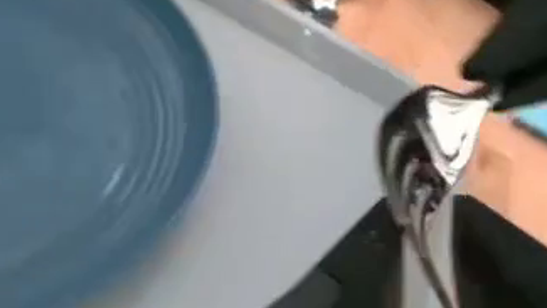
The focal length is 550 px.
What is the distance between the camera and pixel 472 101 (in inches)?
5.32

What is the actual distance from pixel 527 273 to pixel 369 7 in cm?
40.8

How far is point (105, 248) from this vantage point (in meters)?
0.253

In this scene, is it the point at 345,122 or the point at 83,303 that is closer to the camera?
the point at 83,303

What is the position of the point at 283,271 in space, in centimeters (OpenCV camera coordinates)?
(0.6, 6.0, 28.3)

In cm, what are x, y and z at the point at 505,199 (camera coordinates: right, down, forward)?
(16.3, 3.3, 36.2)

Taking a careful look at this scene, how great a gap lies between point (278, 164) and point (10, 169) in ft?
0.427

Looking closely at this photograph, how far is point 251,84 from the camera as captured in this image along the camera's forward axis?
35.2 centimetres

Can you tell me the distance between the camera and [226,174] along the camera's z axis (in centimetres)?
30.8

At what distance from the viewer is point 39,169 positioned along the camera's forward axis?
0.907 feet

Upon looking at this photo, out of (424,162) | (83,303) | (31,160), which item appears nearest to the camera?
(424,162)

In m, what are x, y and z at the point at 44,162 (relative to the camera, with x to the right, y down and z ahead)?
(-0.105, 0.004, 0.279)

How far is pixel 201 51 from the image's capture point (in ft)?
0.990

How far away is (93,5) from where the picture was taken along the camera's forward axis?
32.3cm

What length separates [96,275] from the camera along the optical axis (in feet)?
0.779

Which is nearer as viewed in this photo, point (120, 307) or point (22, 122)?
point (120, 307)

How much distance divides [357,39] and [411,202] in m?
0.323

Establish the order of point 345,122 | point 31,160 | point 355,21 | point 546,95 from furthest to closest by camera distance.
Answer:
point 355,21, point 345,122, point 31,160, point 546,95

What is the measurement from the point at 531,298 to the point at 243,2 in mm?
339

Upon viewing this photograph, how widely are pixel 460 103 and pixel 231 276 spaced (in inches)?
6.75

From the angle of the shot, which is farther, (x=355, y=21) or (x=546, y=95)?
(x=355, y=21)

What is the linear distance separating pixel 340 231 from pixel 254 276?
57 millimetres

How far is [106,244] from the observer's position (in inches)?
10.02
